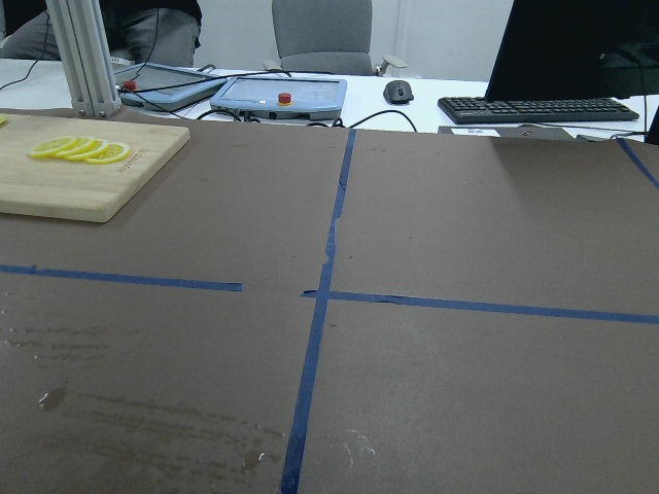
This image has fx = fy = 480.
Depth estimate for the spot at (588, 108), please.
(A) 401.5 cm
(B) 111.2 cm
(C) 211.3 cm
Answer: B
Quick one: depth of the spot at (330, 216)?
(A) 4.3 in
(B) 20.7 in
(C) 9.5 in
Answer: B
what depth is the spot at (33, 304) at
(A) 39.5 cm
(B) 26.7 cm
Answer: A
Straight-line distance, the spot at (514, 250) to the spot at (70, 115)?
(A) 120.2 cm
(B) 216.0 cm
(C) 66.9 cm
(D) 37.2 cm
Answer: C
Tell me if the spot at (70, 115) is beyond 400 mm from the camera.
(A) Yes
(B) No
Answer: A
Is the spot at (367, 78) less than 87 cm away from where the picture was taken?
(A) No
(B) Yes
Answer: A
